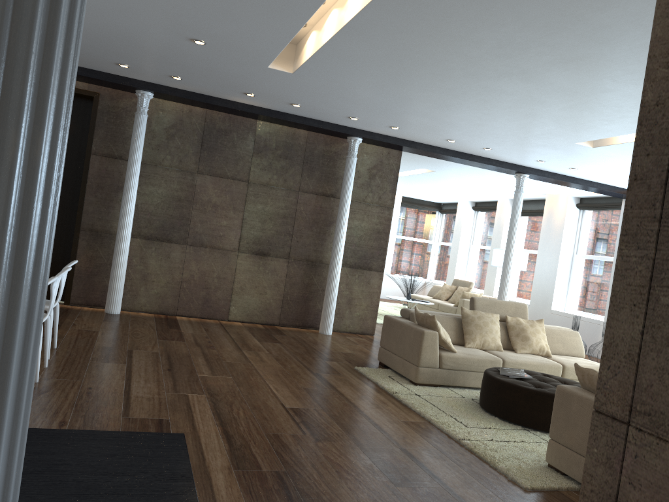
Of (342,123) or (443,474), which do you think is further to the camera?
(342,123)

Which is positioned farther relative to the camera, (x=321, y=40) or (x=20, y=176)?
(x=321, y=40)

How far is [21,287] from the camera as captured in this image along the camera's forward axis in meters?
0.44

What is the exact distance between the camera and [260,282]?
8389 millimetres

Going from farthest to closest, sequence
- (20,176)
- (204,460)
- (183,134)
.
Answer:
(183,134) → (204,460) → (20,176)

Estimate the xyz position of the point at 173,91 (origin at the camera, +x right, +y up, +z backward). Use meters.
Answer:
(-2.07, 2.05, -7.45)

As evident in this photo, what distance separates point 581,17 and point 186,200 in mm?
5650

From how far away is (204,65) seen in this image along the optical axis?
6185 mm

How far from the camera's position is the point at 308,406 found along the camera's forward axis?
4.61m

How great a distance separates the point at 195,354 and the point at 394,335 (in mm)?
2158

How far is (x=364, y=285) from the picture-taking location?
29.2 feet

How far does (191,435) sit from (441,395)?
2.80 meters

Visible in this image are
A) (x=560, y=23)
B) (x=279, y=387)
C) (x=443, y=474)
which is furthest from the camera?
(x=279, y=387)

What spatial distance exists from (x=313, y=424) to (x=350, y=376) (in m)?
1.78

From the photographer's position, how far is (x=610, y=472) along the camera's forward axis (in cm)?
124

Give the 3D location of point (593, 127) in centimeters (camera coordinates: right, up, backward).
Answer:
(282, 135, -632)

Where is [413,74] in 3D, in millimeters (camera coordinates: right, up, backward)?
(740, 1656, -5448)

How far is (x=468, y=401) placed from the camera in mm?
5543

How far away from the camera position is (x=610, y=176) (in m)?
8.97

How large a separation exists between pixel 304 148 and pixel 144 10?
3.86 metres

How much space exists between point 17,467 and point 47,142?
0.88 feet

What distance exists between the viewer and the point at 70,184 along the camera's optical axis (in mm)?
7734

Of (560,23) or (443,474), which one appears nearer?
(443,474)
